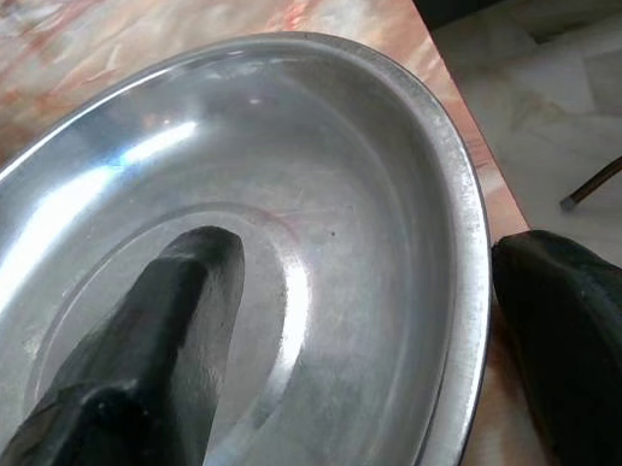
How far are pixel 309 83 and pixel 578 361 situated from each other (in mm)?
107

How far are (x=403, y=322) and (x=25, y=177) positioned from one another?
15.4 centimetres

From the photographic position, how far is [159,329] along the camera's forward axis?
0.212ft

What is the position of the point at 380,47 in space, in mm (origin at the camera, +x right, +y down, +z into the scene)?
(28, -75, 196)

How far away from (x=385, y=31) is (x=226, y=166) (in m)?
0.09

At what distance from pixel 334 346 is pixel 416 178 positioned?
43mm

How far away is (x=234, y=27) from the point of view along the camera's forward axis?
0.894ft

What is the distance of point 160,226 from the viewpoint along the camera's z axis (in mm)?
177

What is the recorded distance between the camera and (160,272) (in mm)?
77

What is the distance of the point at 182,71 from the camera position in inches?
6.82

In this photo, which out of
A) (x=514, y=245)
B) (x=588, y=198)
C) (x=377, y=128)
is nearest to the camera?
(x=514, y=245)

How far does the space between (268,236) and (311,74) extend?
0.164ft

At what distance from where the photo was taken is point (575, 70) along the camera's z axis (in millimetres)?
970

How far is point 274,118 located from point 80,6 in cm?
37.5

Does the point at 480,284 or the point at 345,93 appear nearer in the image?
the point at 480,284

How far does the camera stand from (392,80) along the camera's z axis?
0.385ft

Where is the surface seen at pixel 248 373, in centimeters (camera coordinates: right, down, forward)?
(-1.6, 3.6, 12.2)

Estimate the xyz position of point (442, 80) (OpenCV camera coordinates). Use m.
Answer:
(0.046, -0.054, 0.169)

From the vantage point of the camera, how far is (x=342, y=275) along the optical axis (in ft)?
0.41

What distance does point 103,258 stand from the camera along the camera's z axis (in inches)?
6.99

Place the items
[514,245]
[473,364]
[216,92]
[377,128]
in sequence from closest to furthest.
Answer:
[473,364] < [514,245] < [377,128] < [216,92]

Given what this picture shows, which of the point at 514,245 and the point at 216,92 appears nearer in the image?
the point at 514,245

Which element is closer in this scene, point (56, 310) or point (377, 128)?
point (377, 128)
